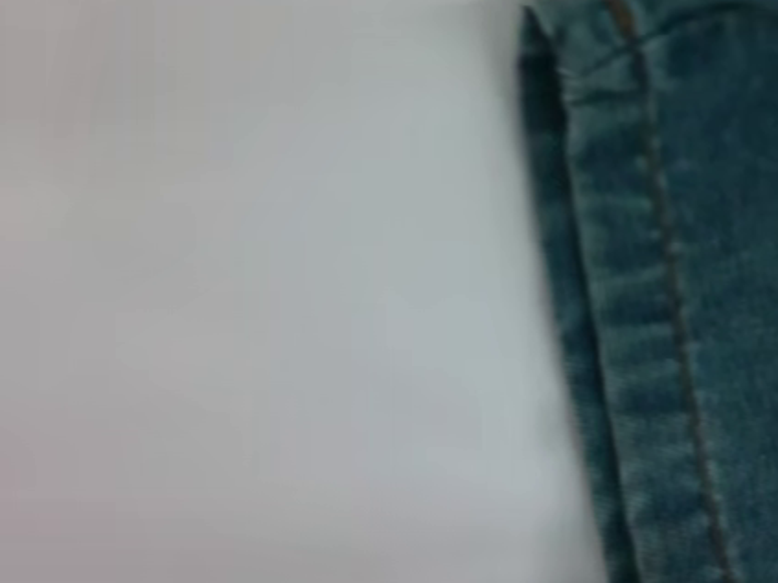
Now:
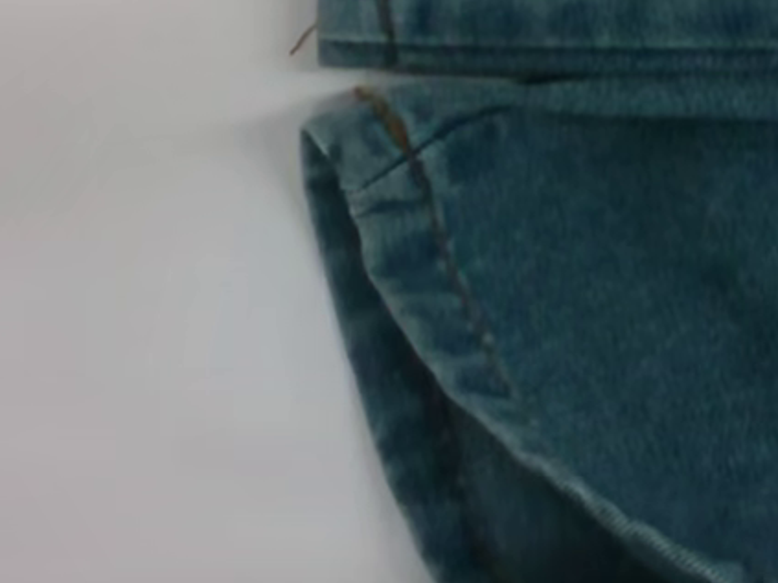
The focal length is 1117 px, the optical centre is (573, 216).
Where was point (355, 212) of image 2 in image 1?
[569, 98]
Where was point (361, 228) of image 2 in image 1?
[571, 116]
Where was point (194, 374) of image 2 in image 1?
[388, 257]
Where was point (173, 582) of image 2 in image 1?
[352, 465]
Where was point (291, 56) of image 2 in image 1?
out of view
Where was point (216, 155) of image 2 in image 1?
[427, 36]
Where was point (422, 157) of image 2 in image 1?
[644, 49]
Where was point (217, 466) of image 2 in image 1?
[406, 353]
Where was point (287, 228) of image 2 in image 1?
[494, 118]
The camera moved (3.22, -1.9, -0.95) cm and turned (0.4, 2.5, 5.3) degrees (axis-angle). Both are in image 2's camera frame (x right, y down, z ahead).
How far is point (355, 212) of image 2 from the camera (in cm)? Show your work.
Same point in image 1: (569, 98)
Lens distortion: small
Without the rotation = (569, 98) rotated by (-0.4, -2.5, -5.3) degrees = (510, 109)
Shift in x = 510 - 355 = 155 px
Pixels from centre = 510 - 573 = -63 px
Depth = (focal length × move right - pixels from centre × move ahead) / shift = (1117 × 3.22 - (-63) × (-0.95)) / 155 = (3596.74 - 59.85) / 155 = 3536.89 / 155 = 22.8 cm
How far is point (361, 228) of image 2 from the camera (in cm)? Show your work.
Same point in image 1: (571, 116)
Lens distortion: small
Without the rotation = (571, 116) rotated by (-0.4, -2.5, -5.3) degrees = (513, 127)
Shift in x = 513 - 361 = 152 px
Pixels from centre = 513 - 573 = -60 px
Depth = (focal length × move right - pixels from centre × move ahead) / shift = (1117 × 3.22 - (-60) × (-0.95)) / 152 = (3596.74 - 57) / 152 = 3539.74 / 152 = 23.3 cm
